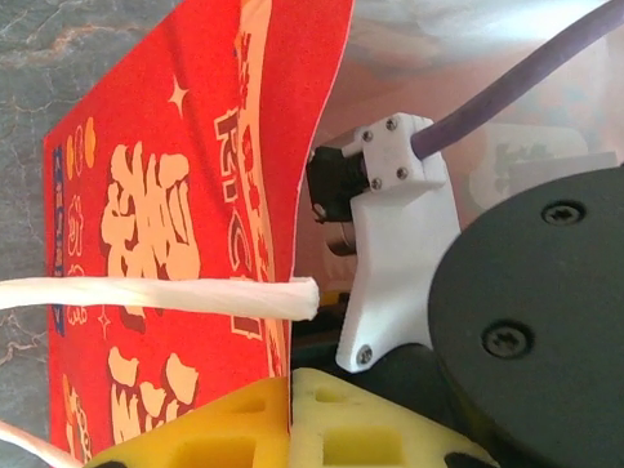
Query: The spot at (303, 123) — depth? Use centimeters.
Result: around 8.7 cm
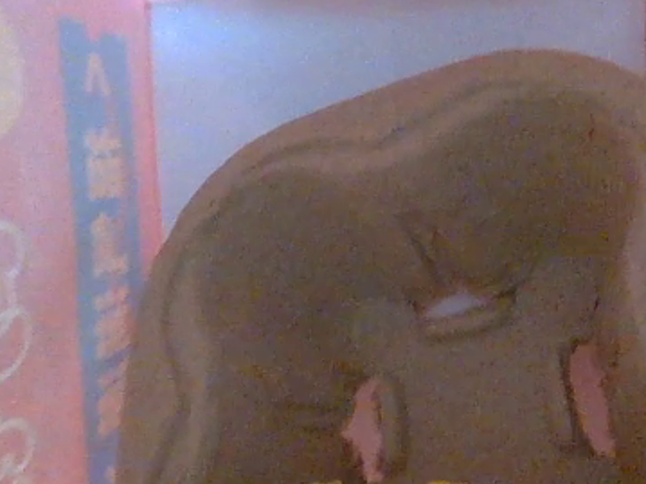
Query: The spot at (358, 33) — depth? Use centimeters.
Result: around 15.2 cm
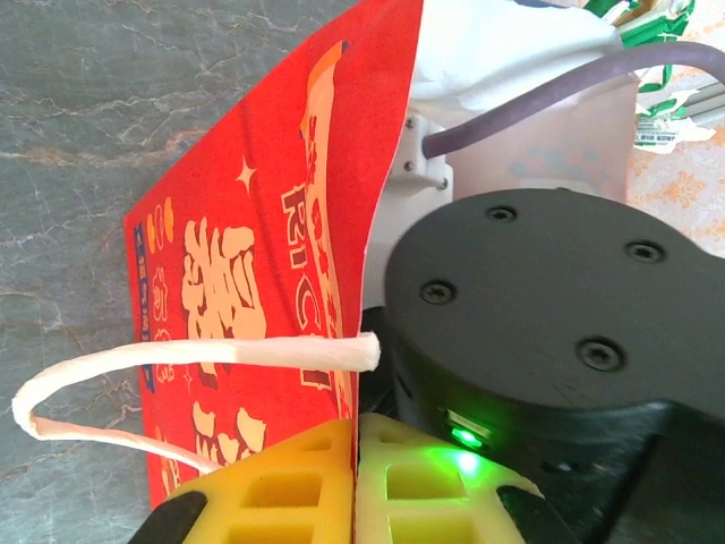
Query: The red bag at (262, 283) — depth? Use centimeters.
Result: around 13.9 cm
